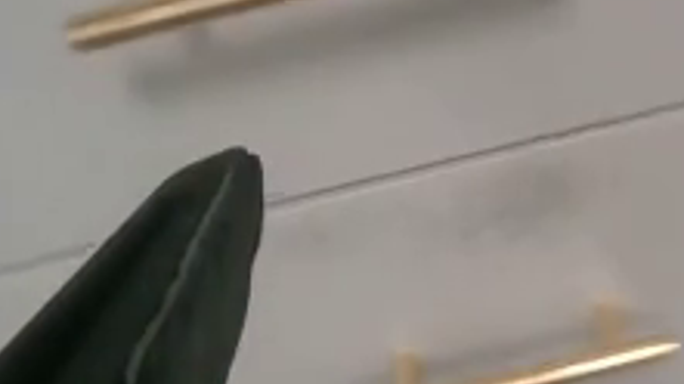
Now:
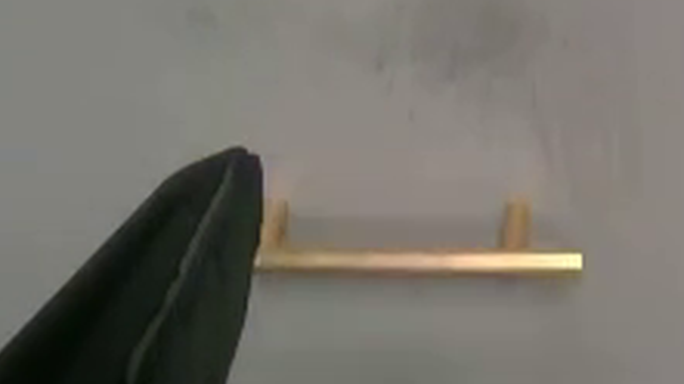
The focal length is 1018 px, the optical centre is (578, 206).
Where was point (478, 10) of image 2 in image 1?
[534, 180]
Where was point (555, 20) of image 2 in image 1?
[595, 171]
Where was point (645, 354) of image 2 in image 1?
out of view
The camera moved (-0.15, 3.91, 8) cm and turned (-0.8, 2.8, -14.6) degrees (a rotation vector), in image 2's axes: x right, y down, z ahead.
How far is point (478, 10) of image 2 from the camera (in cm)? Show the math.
Same point in image 1: (534, 180)
Lens distortion: small
With the camera's turn undone = (534, 180) rotated by (0.8, -2.8, 14.6) degrees = (494, 149)
Parallax in y = 149 - 10 = 139 px
Pixels from centre = 149 - 206 = -57 px
Depth = (focal length * move down - pixels from centre * move ahead) / parallax = (1018 * 3.91 - (-57) * 8) / 139 = (3980.38 - (-456)) / 139 = 4436.38 / 139 = 31.9 cm
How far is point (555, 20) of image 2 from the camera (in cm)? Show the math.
Same point in image 1: (595, 171)
Lens distortion: small
With the camera's turn undone = (595, 171) rotated by (0.8, -2.8, 14.6) degrees = (556, 156)
Parallax in y = 156 - 20 = 136 px
Pixels from centre = 156 - 206 = -50 px
Depth = (focal length * move down - pixels from centre * move ahead) / parallax = (1018 * 3.91 - (-50) * 8) / 136 = (3980.38 - (-400)) / 136 = 4380.38 / 136 = 32.2 cm
